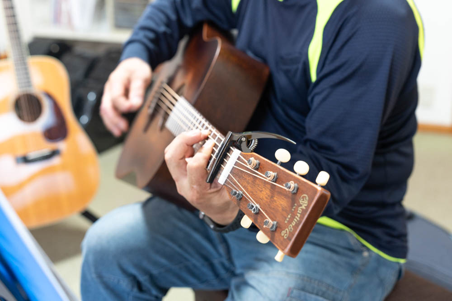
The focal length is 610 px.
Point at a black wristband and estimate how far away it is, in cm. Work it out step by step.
Pixel: (222, 227)
Opposite edges: (199, 217), (239, 223)
Size in pixels = sqrt((239 - 199)^2 + (223 - 217)^2) = 40 px
Actual size ≈ 5.7 cm
Distance = focal length * actual size / size in pixels = 610 * 5.7 / 40 = 86.9 cm
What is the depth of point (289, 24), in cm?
93.1
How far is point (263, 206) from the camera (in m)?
0.688
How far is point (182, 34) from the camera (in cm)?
122.3
